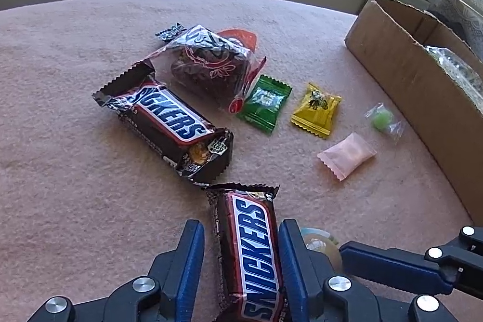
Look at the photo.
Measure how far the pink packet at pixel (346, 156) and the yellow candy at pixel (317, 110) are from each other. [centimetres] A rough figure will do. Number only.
4

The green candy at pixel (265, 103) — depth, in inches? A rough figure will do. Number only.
7

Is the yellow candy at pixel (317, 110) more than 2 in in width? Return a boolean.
false

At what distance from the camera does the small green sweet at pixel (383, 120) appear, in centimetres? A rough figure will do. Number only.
21

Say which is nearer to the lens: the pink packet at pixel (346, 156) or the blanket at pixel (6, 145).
blanket

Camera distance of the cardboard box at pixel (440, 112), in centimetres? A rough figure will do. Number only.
19

